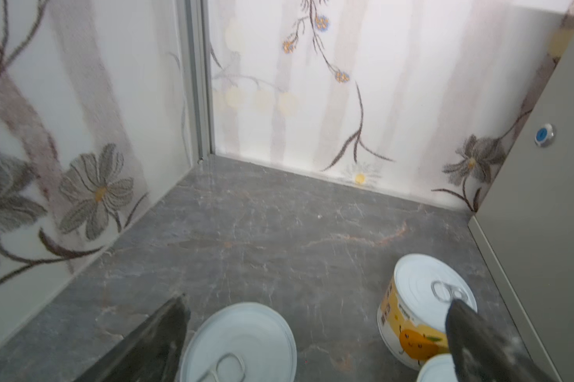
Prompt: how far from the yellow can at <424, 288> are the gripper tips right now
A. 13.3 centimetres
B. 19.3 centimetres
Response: B. 19.3 centimetres

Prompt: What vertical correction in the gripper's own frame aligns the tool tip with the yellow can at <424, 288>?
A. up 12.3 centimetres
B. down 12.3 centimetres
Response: B. down 12.3 centimetres

